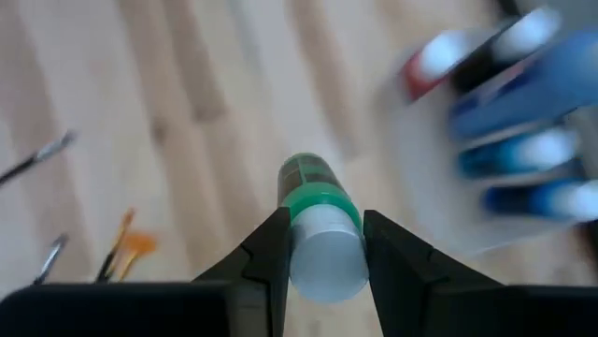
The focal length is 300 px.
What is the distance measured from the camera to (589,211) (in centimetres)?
21.8

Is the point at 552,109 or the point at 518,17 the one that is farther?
the point at 518,17

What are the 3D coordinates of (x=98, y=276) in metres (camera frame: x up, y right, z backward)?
(-0.104, -0.196, -0.294)

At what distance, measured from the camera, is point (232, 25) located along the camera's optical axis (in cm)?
32.5

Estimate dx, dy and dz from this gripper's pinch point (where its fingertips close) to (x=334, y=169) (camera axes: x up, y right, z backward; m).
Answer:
(0.019, 0.026, -0.207)

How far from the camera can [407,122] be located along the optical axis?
1.068 feet

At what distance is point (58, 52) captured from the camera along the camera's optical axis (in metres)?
0.318

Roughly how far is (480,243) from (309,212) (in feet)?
0.959

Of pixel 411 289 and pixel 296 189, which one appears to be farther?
pixel 296 189

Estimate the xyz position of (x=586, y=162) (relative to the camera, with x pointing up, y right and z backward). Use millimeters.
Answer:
(8, 312, -325)

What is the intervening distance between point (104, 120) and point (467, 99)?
367 millimetres

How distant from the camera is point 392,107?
32.6cm

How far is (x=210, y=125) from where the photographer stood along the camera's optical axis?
12.37 inches

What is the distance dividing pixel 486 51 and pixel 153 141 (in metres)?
0.326

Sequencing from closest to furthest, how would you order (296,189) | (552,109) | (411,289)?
(411,289) < (296,189) < (552,109)

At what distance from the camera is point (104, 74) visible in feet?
1.049

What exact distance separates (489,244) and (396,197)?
0.362 feet

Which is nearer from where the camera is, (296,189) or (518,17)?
(296,189)

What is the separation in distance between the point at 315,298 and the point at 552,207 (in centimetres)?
24.1

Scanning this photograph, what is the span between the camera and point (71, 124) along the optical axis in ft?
1.023

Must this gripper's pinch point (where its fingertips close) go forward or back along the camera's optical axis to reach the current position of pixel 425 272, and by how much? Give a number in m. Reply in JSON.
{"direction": "back", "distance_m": 0.046}

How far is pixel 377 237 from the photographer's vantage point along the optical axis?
85 millimetres

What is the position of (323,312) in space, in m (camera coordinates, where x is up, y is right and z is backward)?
(-0.142, 0.025, -0.303)

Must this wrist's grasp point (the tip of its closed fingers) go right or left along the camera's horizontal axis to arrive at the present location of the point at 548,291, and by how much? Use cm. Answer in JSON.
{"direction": "right", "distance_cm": 1.9}

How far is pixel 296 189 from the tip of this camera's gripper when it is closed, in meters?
0.021

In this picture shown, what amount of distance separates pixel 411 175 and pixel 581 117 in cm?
21.0

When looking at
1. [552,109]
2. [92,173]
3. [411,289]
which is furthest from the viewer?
[92,173]
